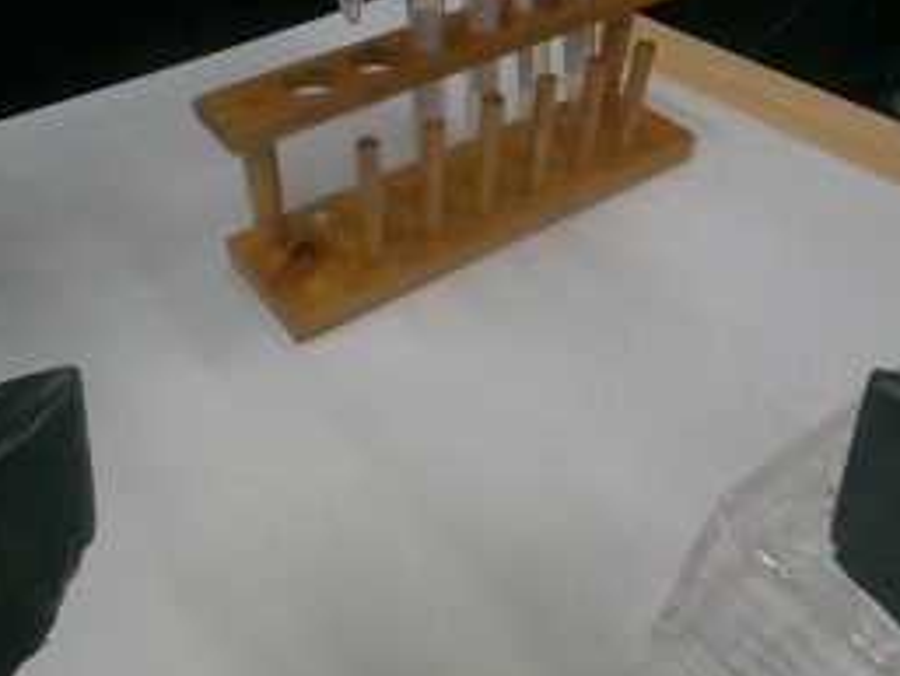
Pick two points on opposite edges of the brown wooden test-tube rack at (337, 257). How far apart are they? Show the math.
Real span ~ 19.1 cm
Edges: (255, 216), (643, 87)
Apparent span = sqrt((643 - 255)**2 + (216 - 87)**2) = 409 px
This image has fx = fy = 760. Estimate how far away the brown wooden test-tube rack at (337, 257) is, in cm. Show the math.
Distance from the camera = focal length * real span / apparent span = 760 * 19.1 / 409 = 35.5 cm
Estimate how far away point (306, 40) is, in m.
0.520
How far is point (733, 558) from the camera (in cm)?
18.4
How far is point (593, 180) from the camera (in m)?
0.368
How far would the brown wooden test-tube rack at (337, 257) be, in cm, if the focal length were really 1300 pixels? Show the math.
Distance from the camera = focal length * real span / apparent span = 1300 * 19.1 / 409 = 60.7 cm
